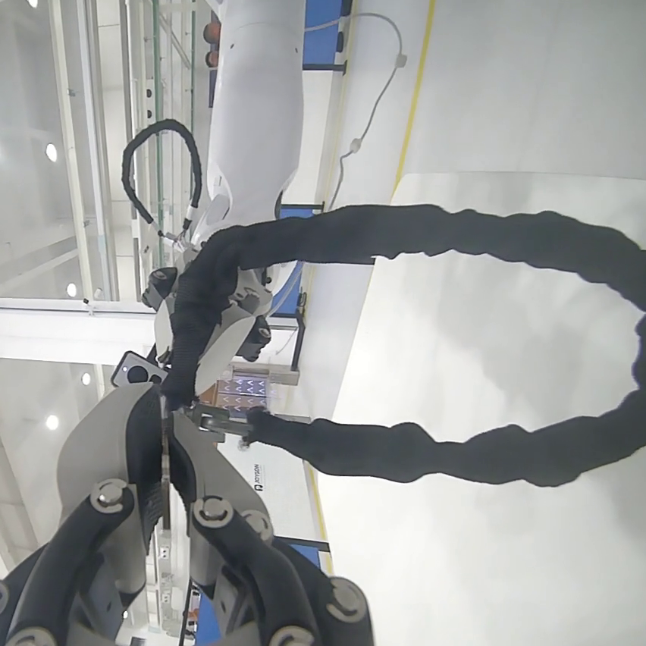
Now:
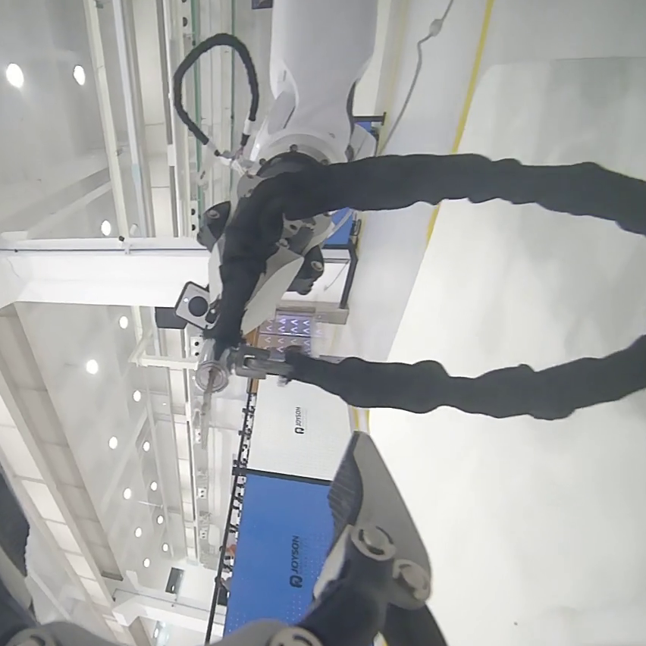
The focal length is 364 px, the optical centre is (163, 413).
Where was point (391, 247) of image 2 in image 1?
[335, 318]
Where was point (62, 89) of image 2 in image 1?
[34, 163]
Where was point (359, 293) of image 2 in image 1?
[308, 358]
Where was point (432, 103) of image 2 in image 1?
[364, 194]
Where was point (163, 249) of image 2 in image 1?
[126, 312]
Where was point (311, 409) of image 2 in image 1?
[269, 466]
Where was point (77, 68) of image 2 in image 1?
[50, 146]
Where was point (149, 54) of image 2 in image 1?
[116, 140]
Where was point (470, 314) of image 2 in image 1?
[397, 388]
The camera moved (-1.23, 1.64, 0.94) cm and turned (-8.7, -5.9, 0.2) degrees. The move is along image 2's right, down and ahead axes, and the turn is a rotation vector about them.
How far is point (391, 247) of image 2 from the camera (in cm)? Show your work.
Same point in image 1: (335, 318)
Lens distortion: too large to triangulate
Estimated depth ≈ 277.5 cm
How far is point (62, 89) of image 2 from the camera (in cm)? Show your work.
Same point in image 1: (34, 163)
Lens distortion: too large to triangulate
Estimated depth ≈ 401.3 cm
